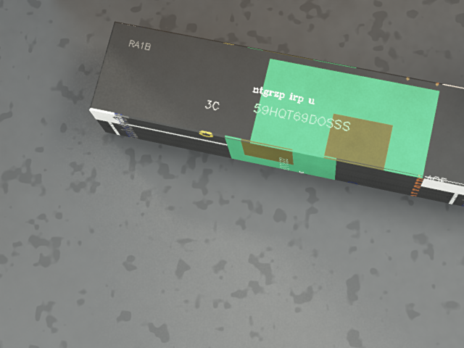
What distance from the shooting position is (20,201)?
447mm

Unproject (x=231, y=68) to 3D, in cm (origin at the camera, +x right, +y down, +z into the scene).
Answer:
(0.0, -4.7, 41.7)

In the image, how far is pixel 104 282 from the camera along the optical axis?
1.423 ft

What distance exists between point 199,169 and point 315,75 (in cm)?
7.3

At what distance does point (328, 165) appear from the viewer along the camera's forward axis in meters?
0.414

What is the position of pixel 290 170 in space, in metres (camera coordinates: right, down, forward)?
(0.027, -0.002, 0.438)

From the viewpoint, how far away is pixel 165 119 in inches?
16.29

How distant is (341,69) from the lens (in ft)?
1.353

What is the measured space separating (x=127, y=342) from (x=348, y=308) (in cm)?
10.2

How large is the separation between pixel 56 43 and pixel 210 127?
106mm

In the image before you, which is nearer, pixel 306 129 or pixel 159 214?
pixel 306 129

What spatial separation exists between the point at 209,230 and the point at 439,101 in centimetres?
12.0

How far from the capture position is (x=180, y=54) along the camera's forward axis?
42.1 centimetres

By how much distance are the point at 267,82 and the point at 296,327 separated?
0.363ft

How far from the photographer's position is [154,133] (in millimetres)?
431

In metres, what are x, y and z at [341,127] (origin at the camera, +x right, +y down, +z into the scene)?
(0.048, -0.020, 0.406)

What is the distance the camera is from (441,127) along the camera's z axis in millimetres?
402

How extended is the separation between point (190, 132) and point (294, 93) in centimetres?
4.9

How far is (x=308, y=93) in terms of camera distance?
0.411 meters
